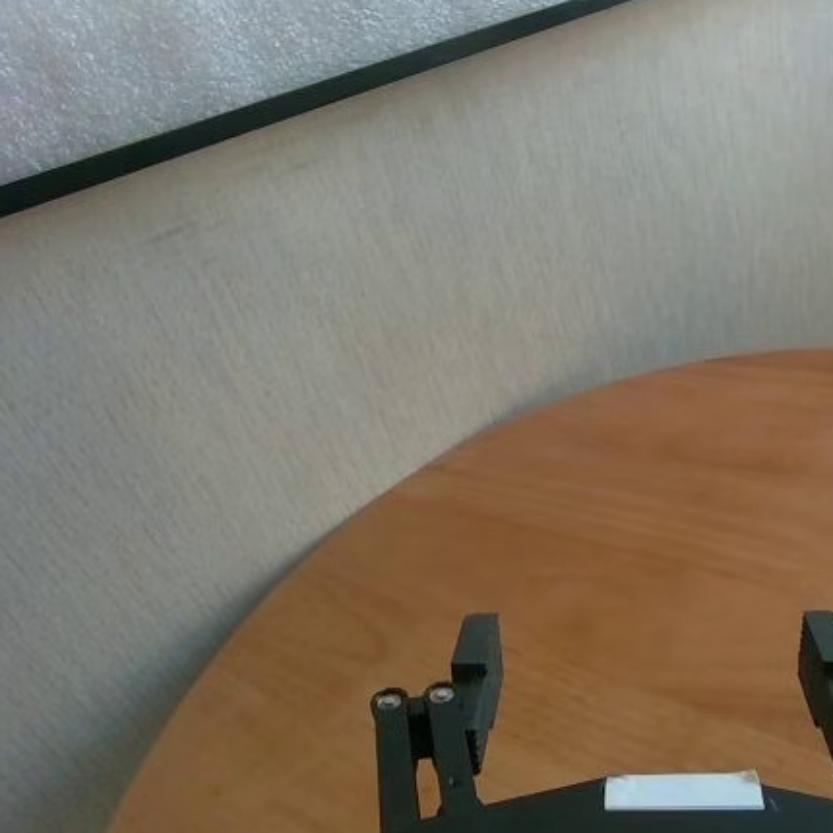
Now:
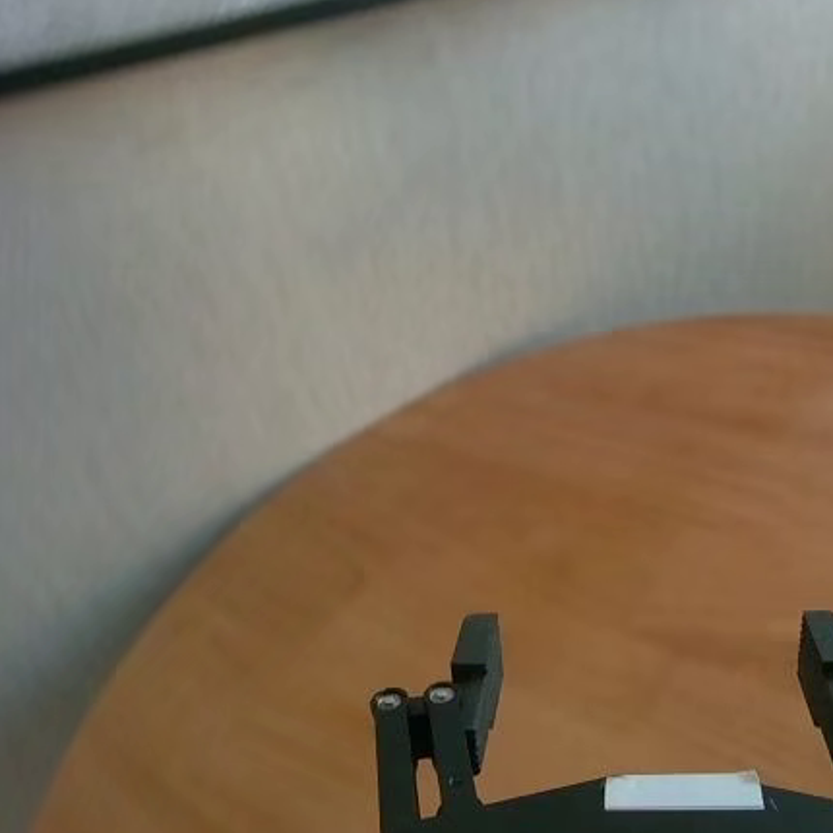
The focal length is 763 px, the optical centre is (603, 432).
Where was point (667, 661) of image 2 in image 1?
[693, 721]
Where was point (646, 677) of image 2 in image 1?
[672, 739]
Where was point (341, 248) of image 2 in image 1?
[352, 319]
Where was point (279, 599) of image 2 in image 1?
[306, 673]
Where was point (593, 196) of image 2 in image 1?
[599, 246]
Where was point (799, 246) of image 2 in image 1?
[811, 277]
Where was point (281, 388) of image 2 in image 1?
[301, 459]
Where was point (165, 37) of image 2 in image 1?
[171, 137]
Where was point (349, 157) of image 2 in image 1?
[355, 231]
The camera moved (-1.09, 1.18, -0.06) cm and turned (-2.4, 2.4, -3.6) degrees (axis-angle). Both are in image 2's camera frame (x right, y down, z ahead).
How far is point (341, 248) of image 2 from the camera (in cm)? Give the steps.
Same point in image 1: (352, 319)
Lens distortion: small
With the camera's turn undone = (352, 319) rotated by (2.4, -2.4, 3.6) degrees = (323, 267)
Parallax in y = 267 - 248 = 19 px
Pixels from centre = 267 - 432 = -165 px
Depth = (focal length · move down - pixels from centre · move ahead) / parallax = (763 · 1.18 - (-165) · (-0.06)) / 19 = (900.34 - 9.9) / 19 = 890.44 / 19 = 46.9 cm
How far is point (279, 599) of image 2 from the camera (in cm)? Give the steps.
Same point in image 1: (306, 673)
Lens distortion: small
With the camera's turn undone = (306, 673) rotated by (2.4, -2.4, 3.6) degrees = (259, 622)
Parallax in y = 622 - 599 = 23 px
Pixels from centre = 622 - 432 = 190 px
Depth = (focal length · move down - pixels from centre · move ahead) / parallax = (763 · 1.18 - 190 · (-0.06)) / 23 = (900.34 - (-11.4)) / 23 = 911.74 / 23 = 39.6 cm
